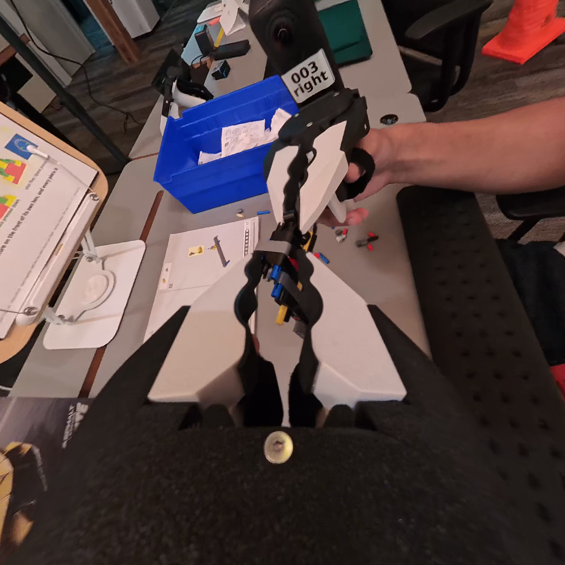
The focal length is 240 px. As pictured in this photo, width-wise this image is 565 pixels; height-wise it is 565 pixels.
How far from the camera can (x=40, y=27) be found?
3419 mm

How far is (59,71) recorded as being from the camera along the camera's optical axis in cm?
359.1

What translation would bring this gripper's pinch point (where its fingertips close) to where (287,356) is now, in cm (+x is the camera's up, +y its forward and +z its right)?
(-11.6, 17.2, 0.7)

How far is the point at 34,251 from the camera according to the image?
0.316 meters

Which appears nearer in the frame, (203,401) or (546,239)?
(203,401)

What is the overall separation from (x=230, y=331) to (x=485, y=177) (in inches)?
14.74

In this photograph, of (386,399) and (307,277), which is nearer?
(386,399)

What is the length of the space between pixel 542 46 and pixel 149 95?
343.1cm

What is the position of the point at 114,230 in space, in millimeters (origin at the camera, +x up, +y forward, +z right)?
(122, 553, -391)

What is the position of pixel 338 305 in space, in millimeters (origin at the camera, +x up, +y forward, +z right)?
(-9, 95, 22)

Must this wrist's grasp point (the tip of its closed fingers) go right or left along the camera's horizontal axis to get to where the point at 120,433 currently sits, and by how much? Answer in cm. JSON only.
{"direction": "left", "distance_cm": 3.8}

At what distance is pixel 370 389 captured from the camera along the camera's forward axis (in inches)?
2.55

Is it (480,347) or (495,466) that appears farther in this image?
(480,347)

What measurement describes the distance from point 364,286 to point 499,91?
1.908m

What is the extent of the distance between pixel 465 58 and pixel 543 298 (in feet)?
3.236

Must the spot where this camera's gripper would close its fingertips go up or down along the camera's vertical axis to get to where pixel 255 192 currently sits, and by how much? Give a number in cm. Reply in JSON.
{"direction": "up", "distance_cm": 16.6}

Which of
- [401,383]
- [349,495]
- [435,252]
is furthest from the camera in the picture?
[435,252]

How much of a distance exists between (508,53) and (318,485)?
2.412 m

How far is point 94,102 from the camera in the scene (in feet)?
10.169

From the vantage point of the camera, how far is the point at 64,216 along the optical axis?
34.9cm

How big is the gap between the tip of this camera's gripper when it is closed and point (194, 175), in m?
0.351

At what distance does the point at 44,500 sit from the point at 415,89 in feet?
4.437

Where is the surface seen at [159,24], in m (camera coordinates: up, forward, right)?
(4.286, 3.935, -2.044)

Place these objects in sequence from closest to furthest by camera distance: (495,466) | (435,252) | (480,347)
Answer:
(495,466) → (480,347) → (435,252)

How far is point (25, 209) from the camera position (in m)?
0.321

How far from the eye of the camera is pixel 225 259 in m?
0.426

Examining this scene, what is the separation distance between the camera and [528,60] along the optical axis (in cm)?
143.9
